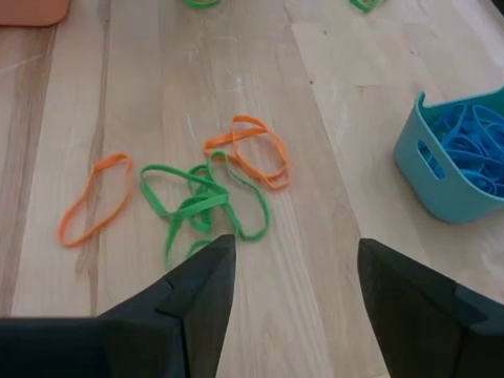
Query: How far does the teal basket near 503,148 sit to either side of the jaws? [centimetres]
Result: right 18 cm
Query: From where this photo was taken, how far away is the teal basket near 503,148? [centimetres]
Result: 28 cm
